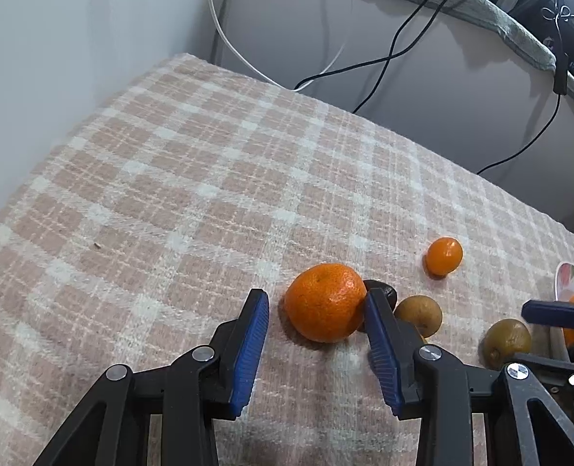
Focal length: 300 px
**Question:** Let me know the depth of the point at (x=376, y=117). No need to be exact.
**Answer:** 0.43 m.

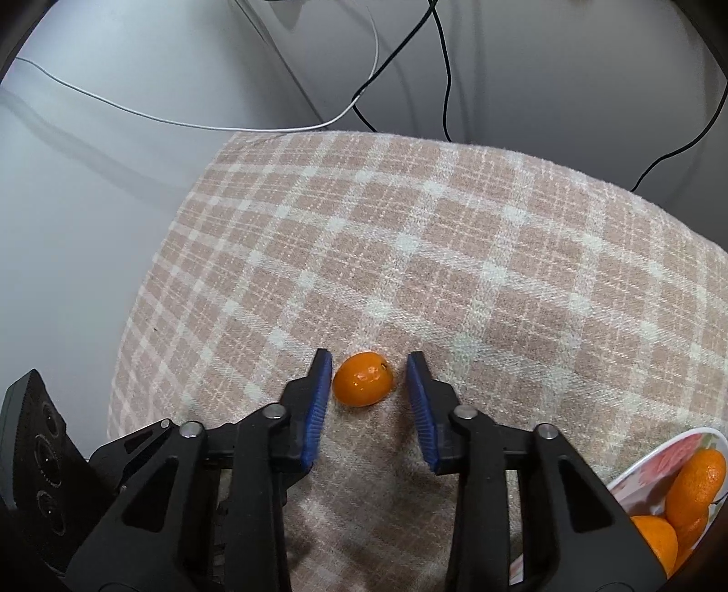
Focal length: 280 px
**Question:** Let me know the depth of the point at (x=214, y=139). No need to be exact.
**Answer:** 0.27 m.

